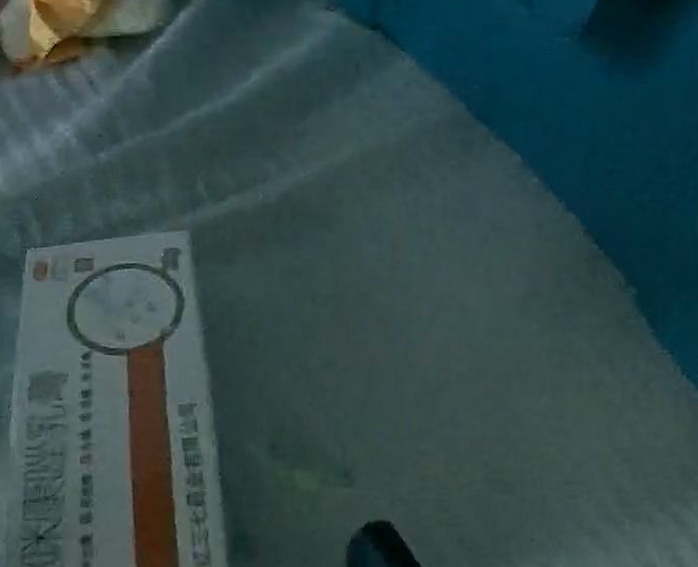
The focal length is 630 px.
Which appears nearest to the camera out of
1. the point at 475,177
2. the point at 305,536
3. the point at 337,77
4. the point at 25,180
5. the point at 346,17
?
the point at 305,536

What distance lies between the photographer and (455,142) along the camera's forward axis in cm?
23.0

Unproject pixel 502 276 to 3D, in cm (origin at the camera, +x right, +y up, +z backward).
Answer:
(4.7, 0.3, -18.9)

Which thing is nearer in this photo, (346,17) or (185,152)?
(185,152)

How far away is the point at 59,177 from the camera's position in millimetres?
187

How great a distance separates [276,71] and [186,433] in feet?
0.55

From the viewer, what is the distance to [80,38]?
23.4 centimetres

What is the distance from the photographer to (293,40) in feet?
0.86

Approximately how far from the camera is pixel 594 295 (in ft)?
0.63

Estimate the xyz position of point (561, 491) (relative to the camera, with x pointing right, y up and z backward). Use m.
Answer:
(0.056, -0.049, -0.147)

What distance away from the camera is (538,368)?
17.0 centimetres

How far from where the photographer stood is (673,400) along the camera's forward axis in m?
0.17

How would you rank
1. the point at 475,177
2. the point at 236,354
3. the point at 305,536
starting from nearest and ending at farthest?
1. the point at 305,536
2. the point at 236,354
3. the point at 475,177

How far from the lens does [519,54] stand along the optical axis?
19.2 cm

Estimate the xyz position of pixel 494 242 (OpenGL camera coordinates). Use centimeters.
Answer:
(4.7, 1.3, -19.8)

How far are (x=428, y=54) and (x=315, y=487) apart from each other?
7.24 inches

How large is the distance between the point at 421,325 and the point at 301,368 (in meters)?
0.04

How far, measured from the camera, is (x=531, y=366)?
17.0cm

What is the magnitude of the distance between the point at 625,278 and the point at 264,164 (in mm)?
125

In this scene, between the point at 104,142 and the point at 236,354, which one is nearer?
the point at 236,354

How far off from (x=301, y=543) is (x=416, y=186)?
12.4 cm

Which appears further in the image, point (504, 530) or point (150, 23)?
point (150, 23)

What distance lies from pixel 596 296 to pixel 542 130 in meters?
0.06
